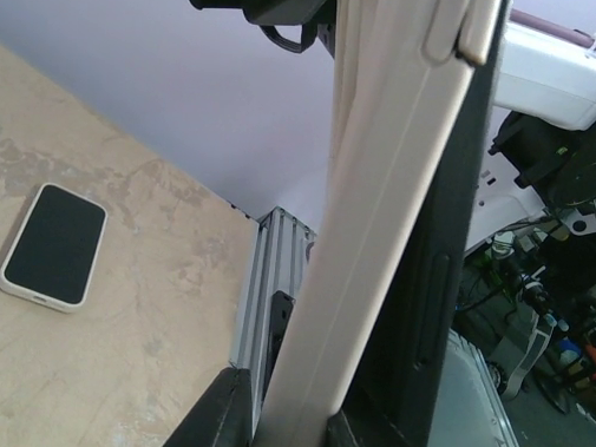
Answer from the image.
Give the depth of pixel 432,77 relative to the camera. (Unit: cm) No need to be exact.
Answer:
6
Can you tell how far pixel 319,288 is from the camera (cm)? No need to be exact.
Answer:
7
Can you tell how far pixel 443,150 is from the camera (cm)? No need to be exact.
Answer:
7
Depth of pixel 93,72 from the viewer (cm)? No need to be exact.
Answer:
69
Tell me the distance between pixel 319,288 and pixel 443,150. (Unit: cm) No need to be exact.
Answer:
3
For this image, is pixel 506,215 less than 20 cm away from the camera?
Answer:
Nope.
